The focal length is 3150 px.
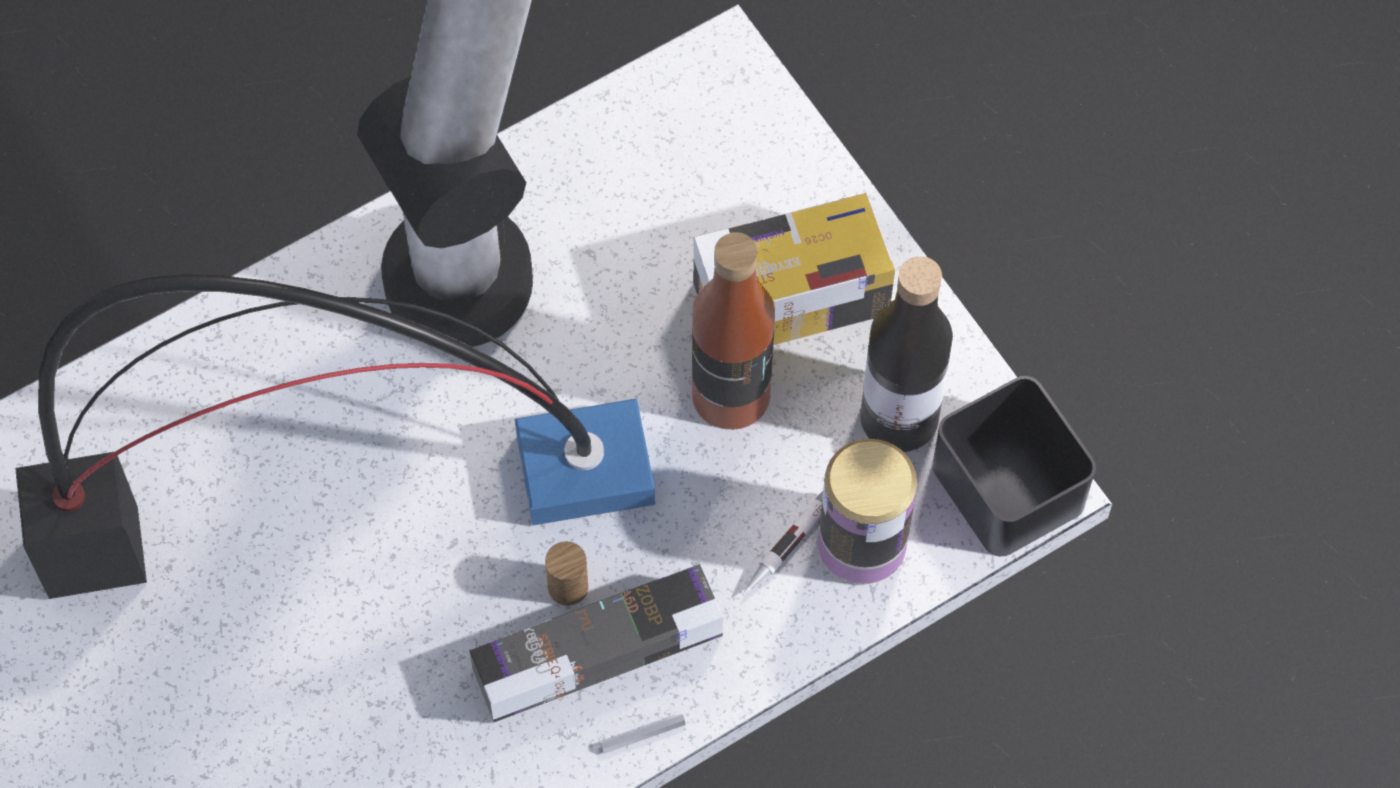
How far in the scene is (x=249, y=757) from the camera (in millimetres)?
2271

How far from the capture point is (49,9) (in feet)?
11.046

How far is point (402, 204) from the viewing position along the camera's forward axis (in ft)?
7.341

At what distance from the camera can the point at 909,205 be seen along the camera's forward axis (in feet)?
10.725

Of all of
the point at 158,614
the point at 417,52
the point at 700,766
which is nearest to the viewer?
the point at 417,52

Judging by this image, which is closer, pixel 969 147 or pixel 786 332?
pixel 786 332

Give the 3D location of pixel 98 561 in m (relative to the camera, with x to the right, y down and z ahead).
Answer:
(-0.435, 0.121, 2.277)

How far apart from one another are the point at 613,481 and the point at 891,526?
22.2cm

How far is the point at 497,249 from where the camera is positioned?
238.1 centimetres

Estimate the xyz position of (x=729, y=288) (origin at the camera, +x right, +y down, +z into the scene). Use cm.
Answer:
(2.1, -7.4, 220.9)

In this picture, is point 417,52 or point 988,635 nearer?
point 417,52

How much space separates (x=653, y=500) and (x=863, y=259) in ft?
0.787

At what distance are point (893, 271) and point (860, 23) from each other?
1048 millimetres

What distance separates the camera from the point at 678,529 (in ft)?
7.709

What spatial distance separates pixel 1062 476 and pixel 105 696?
727mm

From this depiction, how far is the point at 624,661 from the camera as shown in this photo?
2.278m

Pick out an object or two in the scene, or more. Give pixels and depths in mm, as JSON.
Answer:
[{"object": "cylinder", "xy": [566, 573], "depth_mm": 2279}, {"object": "marker", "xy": [787, 543], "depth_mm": 2332}]

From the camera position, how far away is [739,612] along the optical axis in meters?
2.321
